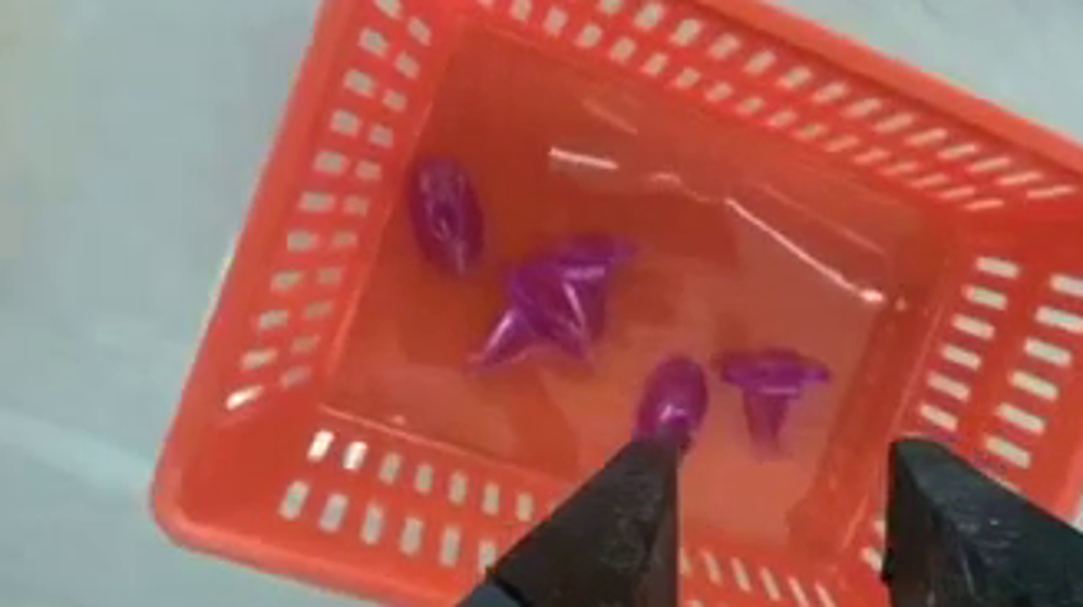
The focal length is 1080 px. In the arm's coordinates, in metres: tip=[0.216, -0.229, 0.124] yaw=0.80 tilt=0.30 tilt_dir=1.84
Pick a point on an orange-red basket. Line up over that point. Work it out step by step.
Orange-red basket: at (1041, 295)
Spot straight below the gripper: (663, 341)
Error right in the image ≈ 0.074 m
Error up in the image ≈ 0.012 m
Image right, in the arm's axes = (cos(yaw), sin(yaw)) = (cos(0.80), sin(0.80)) = (0.697, 0.717)
Image up, in the arm's axes = (-sin(yaw), cos(yaw)) = (-0.717, 0.697)
Move = error right · image right + error up · image up = 0.074 · (0.697, 0.717) + 0.012 · (-0.717, 0.697) = (0.043, 0.061) m
Goal = tip + move = (0.216, -0.229) + (0.043, 0.061) = (0.259, -0.168) m
Distance to move = √(0.043² + 0.061²) = 0.075 m
Already lined up (within 0.02 m)? 0.075 ≥ 0.02, so no
